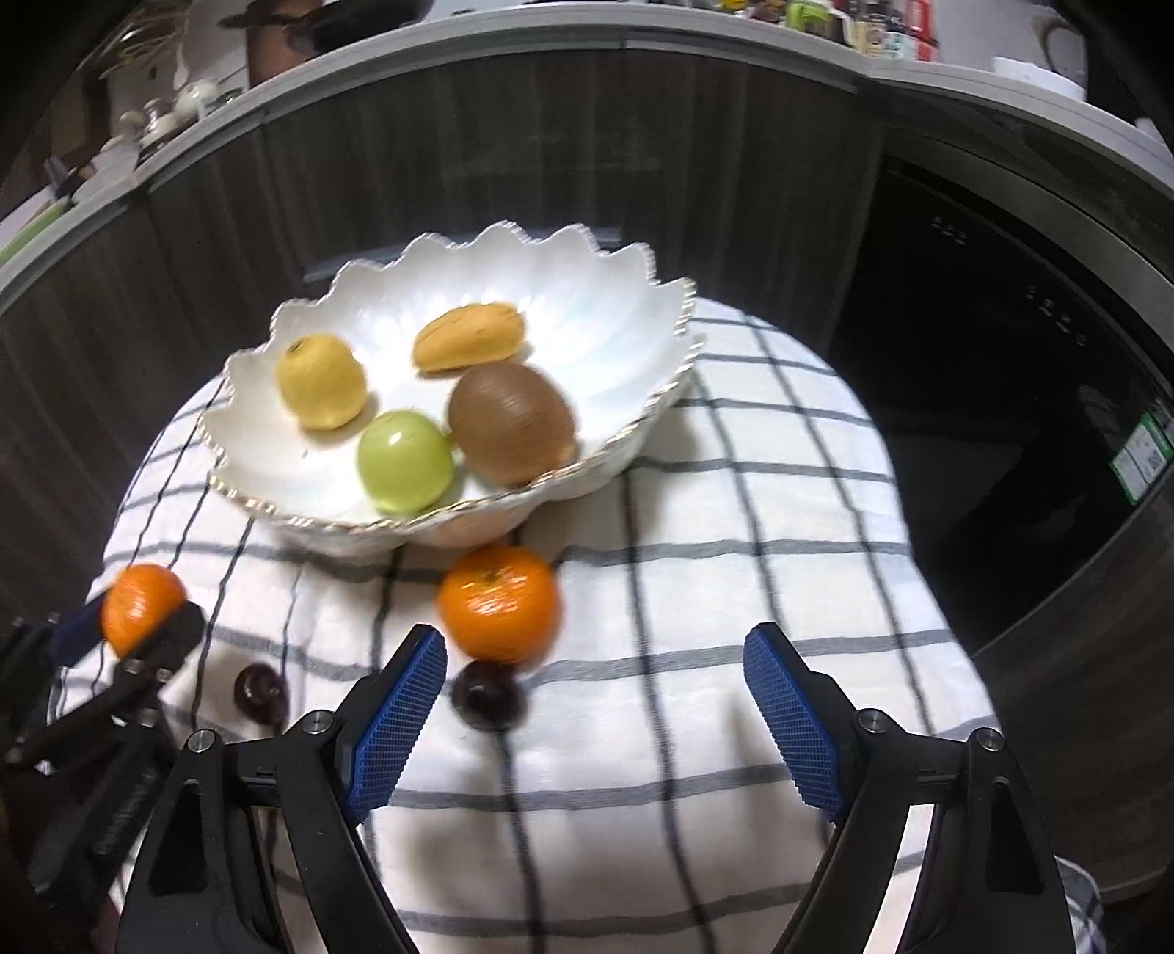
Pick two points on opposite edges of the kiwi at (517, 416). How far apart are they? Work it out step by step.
Physical size ≈ 5.2 cm
Endpoints: (458, 446), (560, 395)
Size in pixels = √((560 − 458)² + (446 − 395)²) = 114 px
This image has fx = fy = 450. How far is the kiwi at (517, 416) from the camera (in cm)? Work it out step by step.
Distance from the camera = focal length × physical size ÷ size in pixels = 450 × 5.2 ÷ 114 = 20.5 cm
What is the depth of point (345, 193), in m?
0.536
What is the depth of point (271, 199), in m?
0.505
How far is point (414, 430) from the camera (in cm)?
19.1
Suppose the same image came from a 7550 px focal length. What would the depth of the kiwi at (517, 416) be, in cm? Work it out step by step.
Distance from the camera = focal length × physical size ÷ size in pixels = 7550 × 5.2 ÷ 114 = 344.4 cm
